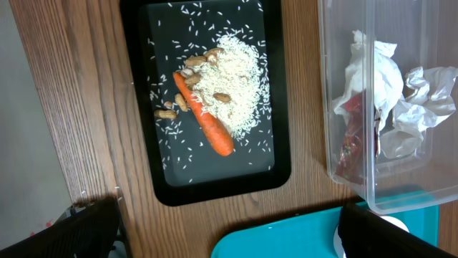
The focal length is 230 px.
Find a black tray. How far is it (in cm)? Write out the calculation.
Pixel: (217, 176)
Opposite edges: (138, 103), (285, 93)
Size in the image = sqrt((285 - 138)**2 + (103 - 93)**2) = 147 px
True size ~ 20.4 cm
Distance from the camera = focal length * true size / size in the image = 230 * 20.4 / 147 = 31.9 cm
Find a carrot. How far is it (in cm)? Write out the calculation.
Pixel: (218, 137)
Opposite edges: (175, 72), (229, 153)
Size in the image = sqrt((229 - 175)**2 + (153 - 72)**2) = 97 px
True size ~ 12.8 cm
Distance from the camera = focal length * true size / size in the image = 230 * 12.8 / 97 = 30.4 cm
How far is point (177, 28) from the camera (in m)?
0.298
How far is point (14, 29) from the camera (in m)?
0.271
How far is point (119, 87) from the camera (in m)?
0.300
